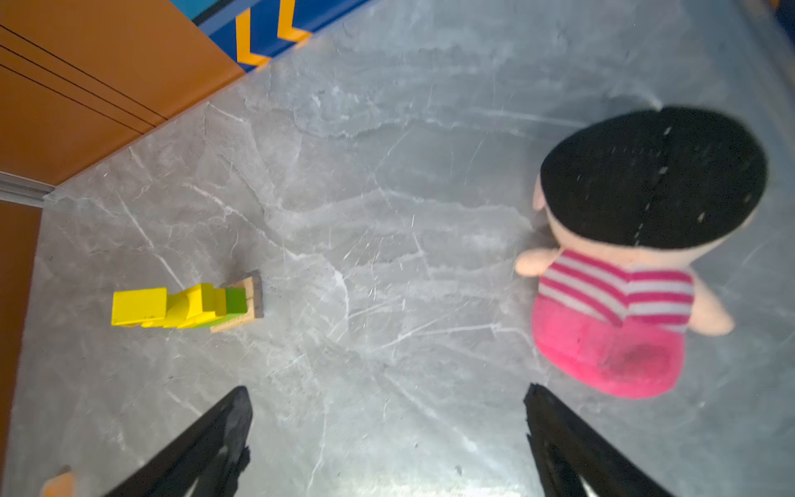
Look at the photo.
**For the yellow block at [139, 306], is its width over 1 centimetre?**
Yes

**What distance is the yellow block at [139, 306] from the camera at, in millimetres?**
About 256 millimetres

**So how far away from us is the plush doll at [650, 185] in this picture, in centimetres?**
About 16.0 centimetres

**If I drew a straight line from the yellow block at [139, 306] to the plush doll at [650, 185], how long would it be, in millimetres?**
About 400 millimetres

